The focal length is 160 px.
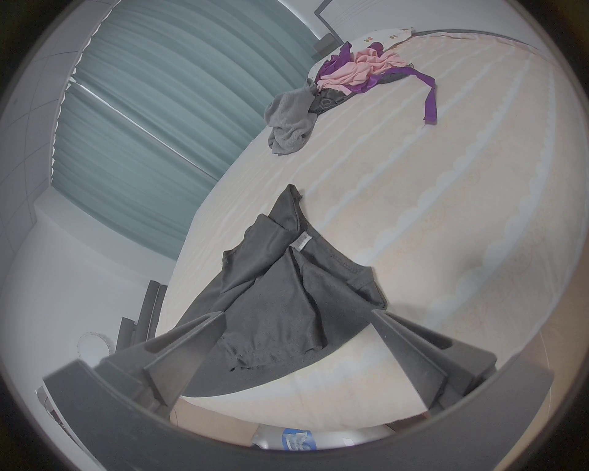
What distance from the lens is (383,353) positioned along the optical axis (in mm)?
93

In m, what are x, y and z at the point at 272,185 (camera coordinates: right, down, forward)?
(-0.050, -0.117, 0.362)

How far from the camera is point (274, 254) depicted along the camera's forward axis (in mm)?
218

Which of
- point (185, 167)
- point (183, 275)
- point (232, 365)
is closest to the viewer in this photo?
point (232, 365)

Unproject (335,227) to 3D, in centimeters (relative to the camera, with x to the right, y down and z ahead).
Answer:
(4.9, -1.0, 18.5)

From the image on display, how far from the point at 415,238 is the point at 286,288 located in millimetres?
143

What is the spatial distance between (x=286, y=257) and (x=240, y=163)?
2.987 ft

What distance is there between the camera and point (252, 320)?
0.188m

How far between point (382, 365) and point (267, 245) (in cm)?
19.6

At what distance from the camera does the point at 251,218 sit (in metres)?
0.355

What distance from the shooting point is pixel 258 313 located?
18.8cm

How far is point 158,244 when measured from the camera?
199.2 centimetres

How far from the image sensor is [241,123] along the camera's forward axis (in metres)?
1.252

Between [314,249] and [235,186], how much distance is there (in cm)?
57.6

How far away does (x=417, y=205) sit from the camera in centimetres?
12.6

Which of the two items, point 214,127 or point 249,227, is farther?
point 214,127

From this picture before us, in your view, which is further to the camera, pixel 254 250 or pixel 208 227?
pixel 208 227

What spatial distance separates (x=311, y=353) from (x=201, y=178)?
187.3cm

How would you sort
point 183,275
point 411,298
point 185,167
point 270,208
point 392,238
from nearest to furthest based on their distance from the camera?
point 411,298, point 392,238, point 270,208, point 183,275, point 185,167

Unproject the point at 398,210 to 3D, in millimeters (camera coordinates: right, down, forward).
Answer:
(103, -24, 138)

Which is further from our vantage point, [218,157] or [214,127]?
[218,157]

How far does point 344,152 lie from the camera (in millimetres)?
240

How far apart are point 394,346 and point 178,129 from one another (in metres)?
1.889
